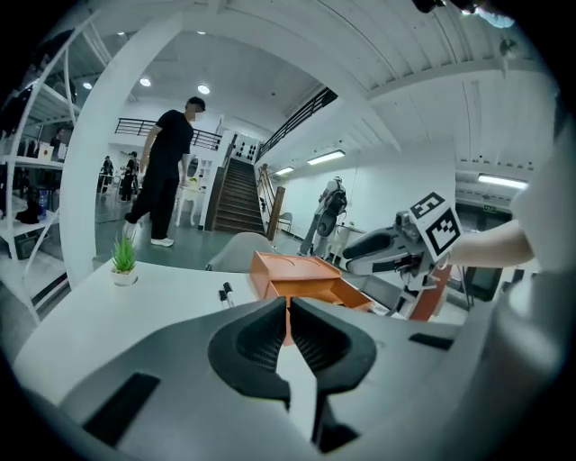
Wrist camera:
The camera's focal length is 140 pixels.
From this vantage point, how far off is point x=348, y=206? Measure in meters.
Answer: About 2.798 meters from the camera.
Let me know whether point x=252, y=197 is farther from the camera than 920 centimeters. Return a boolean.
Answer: False
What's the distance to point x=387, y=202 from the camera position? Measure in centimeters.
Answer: Depth: 210.6 centimeters.
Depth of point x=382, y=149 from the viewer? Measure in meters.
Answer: Depth: 2.182 meters.
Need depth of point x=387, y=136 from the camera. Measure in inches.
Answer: The camera is 65.1 inches from point x=387, y=136.
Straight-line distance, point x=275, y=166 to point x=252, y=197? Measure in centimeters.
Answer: Straight line: 171.7 centimeters.
